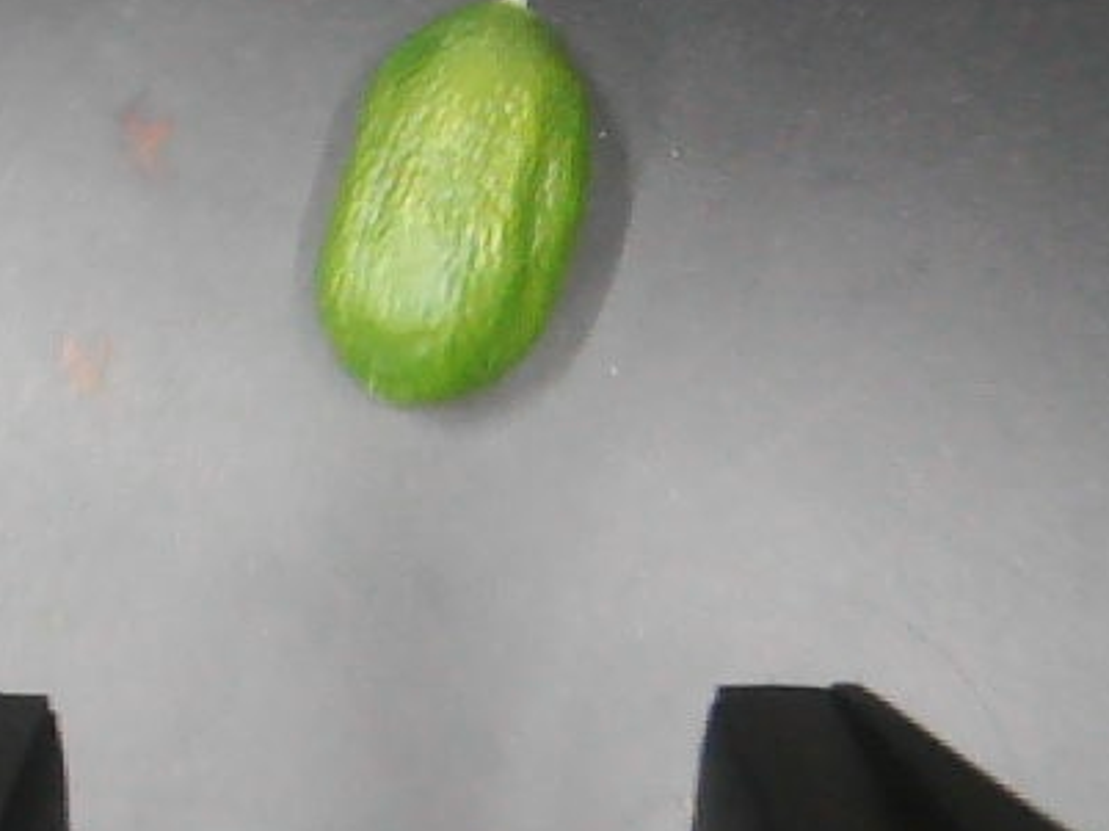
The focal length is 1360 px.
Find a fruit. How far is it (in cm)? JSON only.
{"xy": [453, 225], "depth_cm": 23.9}
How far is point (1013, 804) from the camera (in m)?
0.092
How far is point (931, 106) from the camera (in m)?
0.276
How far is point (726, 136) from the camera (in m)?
0.279
